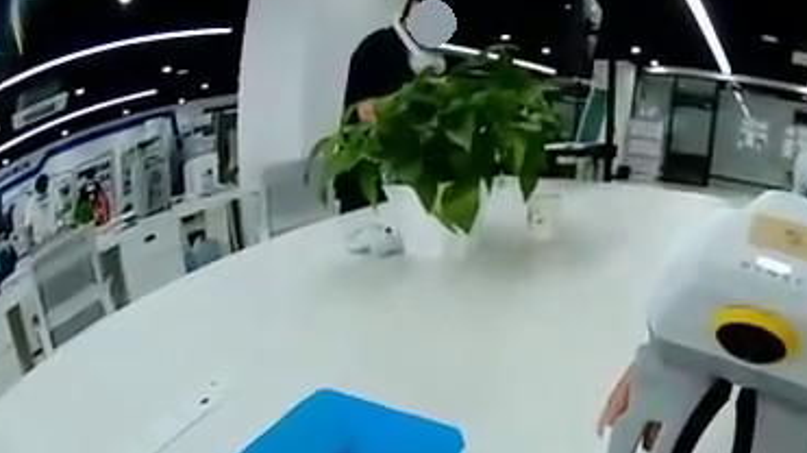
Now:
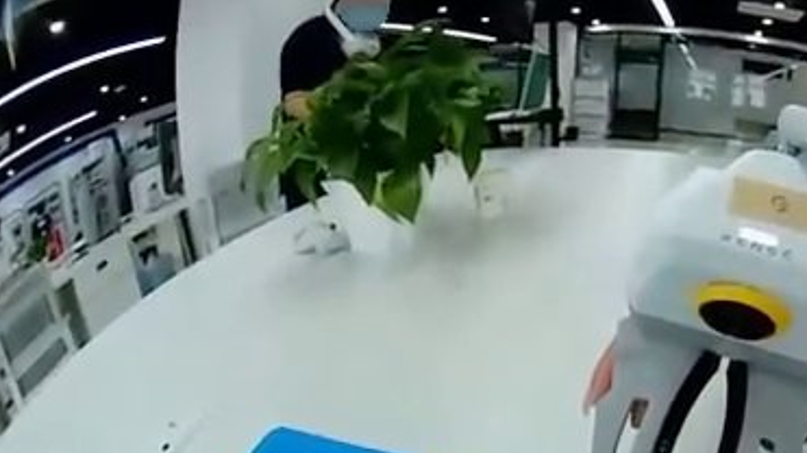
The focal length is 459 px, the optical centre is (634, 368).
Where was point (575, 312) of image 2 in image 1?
[614, 331]
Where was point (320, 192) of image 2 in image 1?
[381, 196]
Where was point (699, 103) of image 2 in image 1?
[750, 152]
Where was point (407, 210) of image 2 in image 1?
[464, 221]
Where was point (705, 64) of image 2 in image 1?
[758, 113]
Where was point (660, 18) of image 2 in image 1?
[716, 64]
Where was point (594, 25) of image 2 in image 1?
[653, 66]
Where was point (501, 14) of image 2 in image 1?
[563, 47]
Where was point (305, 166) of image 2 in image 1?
[369, 168]
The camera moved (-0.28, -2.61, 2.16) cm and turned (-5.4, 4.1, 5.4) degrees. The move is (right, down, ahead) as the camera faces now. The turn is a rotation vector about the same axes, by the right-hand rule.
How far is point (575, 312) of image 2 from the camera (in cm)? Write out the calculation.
In image 1: (614, 331)
Lens distortion: small
Corrected for the turn = (614, 331) rotated by (5.4, -4.1, -5.4) degrees = (575, 290)
Disparity in y = 290 - 312 = -22 px
Pixels from centre = 290 - 368 = -78 px
Depth = (focal length · move down - pixels from centre · move ahead) / disparity = (459 · (-2.61) - (-78) · 2.16) / (-22) = (-1197.99 - (-168.48)) / (-22) = -1029.51 / (-22) = 46.8 cm
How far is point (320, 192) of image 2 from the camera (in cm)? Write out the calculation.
In image 1: (381, 196)
Lens distortion: too large to triangulate
Depth by eye ≈ 52.9 cm
